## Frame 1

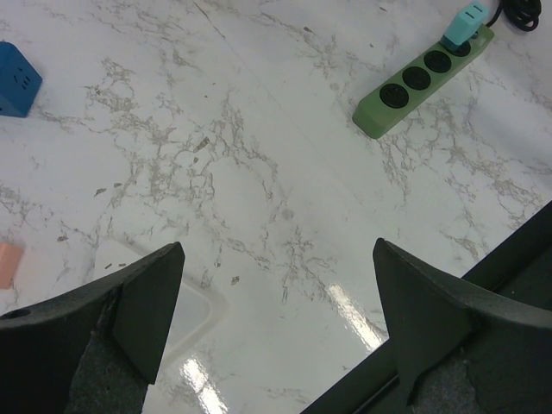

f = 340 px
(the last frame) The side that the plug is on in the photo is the right.
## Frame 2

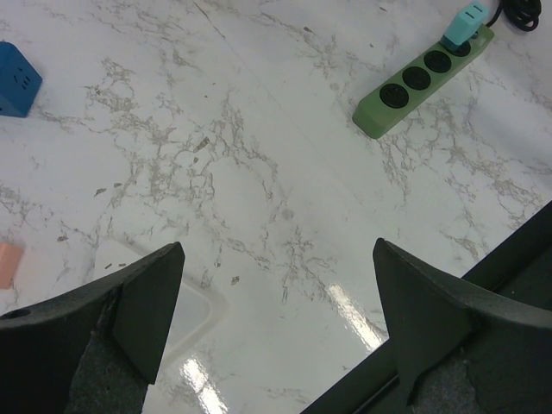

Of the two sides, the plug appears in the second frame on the right.
